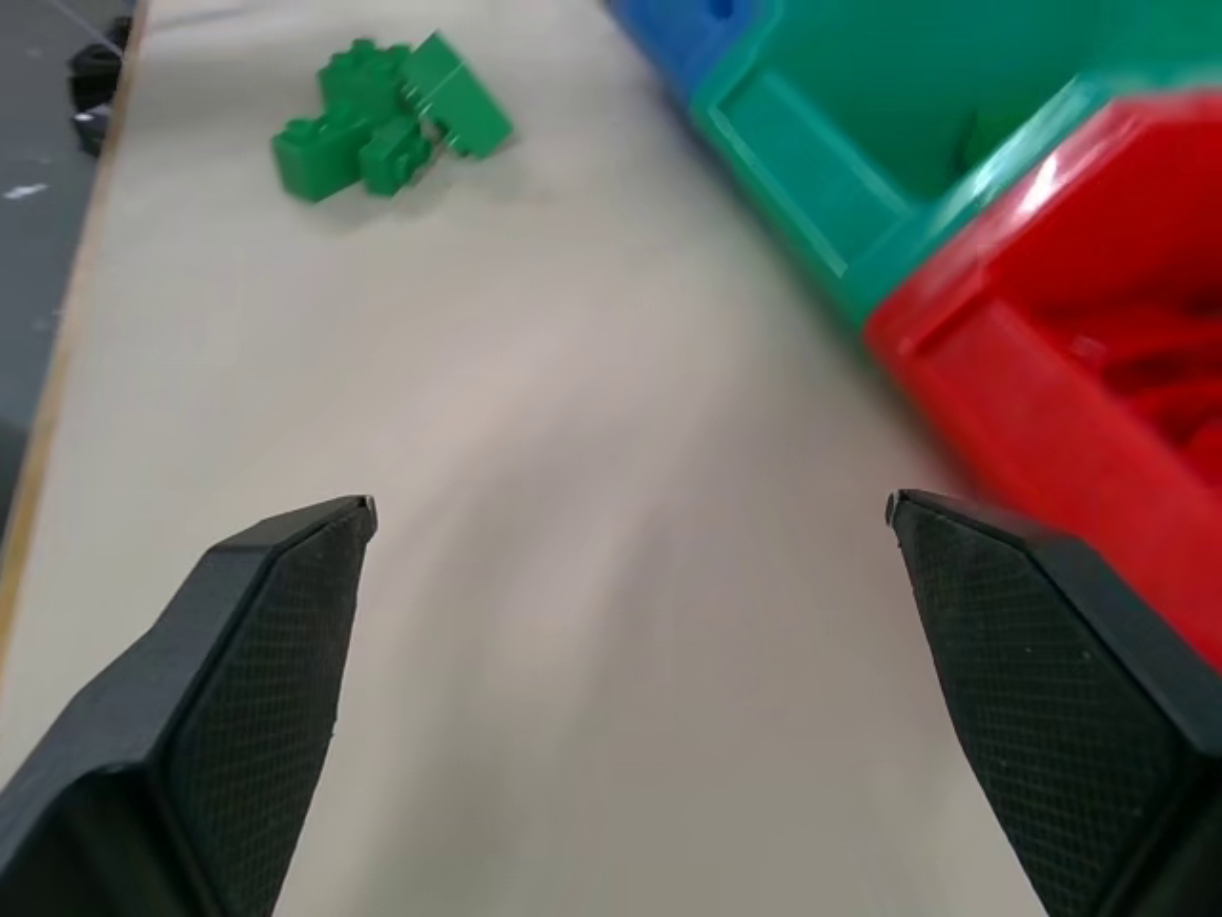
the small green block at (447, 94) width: 2.2 centimeters
